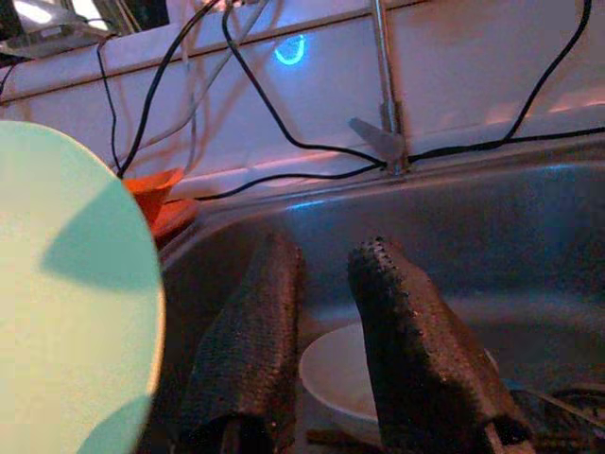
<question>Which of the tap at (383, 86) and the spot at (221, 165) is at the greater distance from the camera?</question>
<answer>the spot at (221, 165)</answer>
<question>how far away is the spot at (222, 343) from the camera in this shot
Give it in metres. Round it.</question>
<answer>~0.06 metres</answer>
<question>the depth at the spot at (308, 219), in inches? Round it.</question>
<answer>~18 inches</answer>
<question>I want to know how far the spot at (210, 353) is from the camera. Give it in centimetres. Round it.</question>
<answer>~6 centimetres</answer>
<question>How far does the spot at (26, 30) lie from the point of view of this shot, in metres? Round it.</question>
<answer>~0.48 metres</answer>
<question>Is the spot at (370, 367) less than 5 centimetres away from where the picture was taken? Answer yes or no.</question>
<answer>no</answer>
